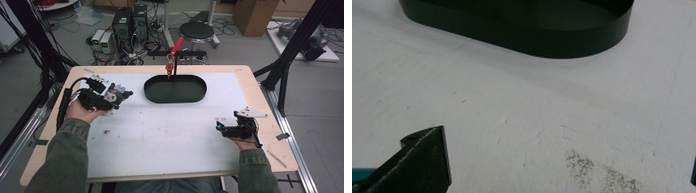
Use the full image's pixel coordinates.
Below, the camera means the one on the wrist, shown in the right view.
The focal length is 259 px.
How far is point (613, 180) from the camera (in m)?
0.159
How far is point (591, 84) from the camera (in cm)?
21.9
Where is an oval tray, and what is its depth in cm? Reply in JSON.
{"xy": [529, 19], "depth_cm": 29.6}
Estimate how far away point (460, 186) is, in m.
0.159
